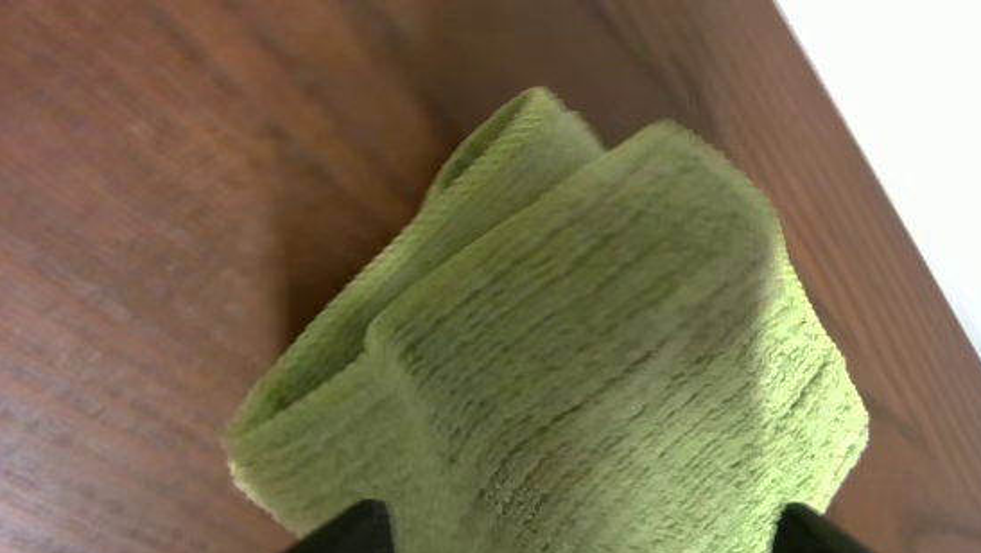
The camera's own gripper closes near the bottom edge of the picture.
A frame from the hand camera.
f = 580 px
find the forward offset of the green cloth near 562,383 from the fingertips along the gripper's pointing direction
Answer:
About 0.038 m.
